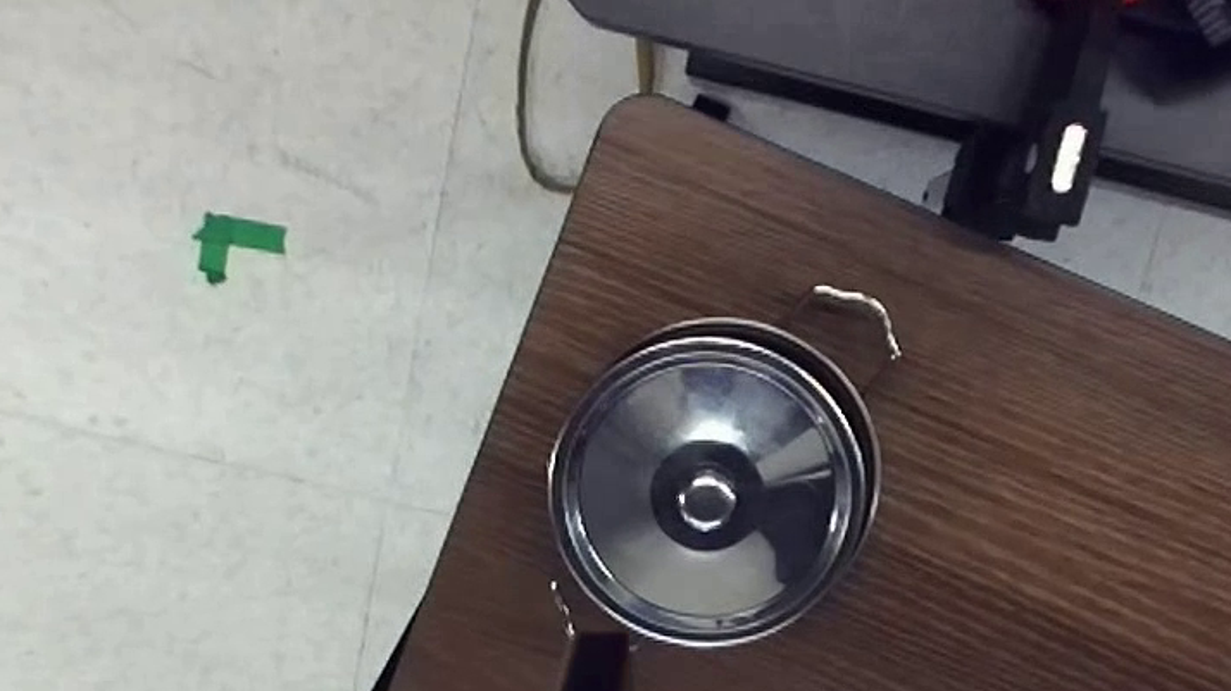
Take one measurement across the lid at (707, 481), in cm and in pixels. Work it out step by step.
Real span ~ 9.4 cm
Opposite edges: (583, 398), (843, 571)
Apparent span = sqrt((843 - 583)**2 + (571 - 398)**2) = 312 px
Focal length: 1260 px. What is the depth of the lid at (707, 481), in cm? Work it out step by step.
Distance = focal length * real span / apparent span = 1260 * 9.4 / 312 = 38.0 cm
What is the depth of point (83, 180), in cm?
111.9
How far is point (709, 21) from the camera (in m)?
0.394
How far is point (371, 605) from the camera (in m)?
1.198
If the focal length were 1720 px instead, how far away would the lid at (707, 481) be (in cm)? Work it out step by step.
Distance = focal length * real span / apparent span = 1720 * 9.4 / 312 = 51.8 cm
